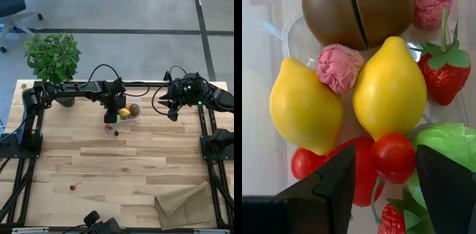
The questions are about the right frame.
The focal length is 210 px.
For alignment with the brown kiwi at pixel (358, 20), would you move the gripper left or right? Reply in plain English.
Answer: To bring the tool in line with the brown kiwi at pixel (358, 20), nudge it left.
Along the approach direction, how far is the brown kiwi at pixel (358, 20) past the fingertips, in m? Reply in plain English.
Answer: The remaining forward travel before the fingers are even with the brown kiwi at pixel (358, 20) is 0.025 m.
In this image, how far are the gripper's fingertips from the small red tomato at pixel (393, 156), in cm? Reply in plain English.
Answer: The distance separating the small red tomato at pixel (393, 156) from the fingertips is 0.9 cm.
